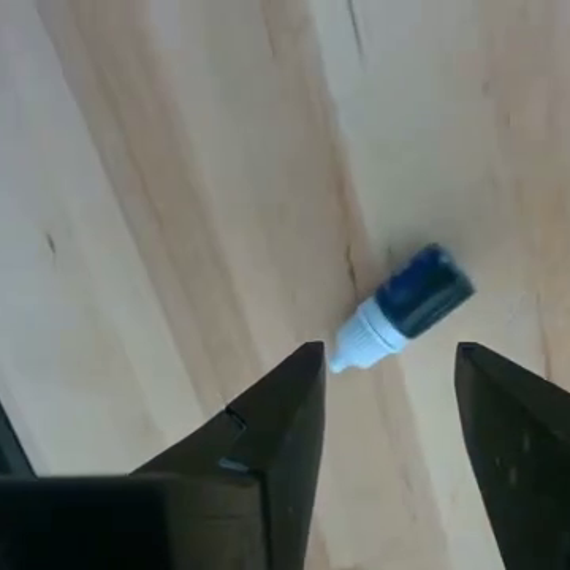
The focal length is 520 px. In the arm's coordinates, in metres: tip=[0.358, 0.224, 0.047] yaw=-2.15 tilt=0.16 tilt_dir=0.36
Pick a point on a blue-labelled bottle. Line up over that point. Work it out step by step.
Blue-labelled bottle: pixel (426, 290)
Going straight down, the gripper lands at: (407, 311)
Error right in the picture ≈ 0.006 m
Error up in the picture ≈ 0.006 m
Picture right, in the arm's axes = (cos(yaw), sin(yaw)) = (cos(-2.15), sin(-2.15)) = (-0.547, -0.837)
Picture up, in the arm's axes = (-sin(yaw), cos(yaw)) = (0.837, -0.547)
Move = error right · picture right + error up · picture up = 0.006 · (-0.547, -0.837) + 0.006 · (0.837, -0.547) = (0.002, -0.008) m
Target = tip + move = (0.358, 0.224) + (0.002, -0.008) = (0.360, 0.216) m
Distance to move = √(0.002² + (-0.008)²) = 0.008 m
Lined up before the move (within 0.02 m)? 0.008 < 0.02, so yes
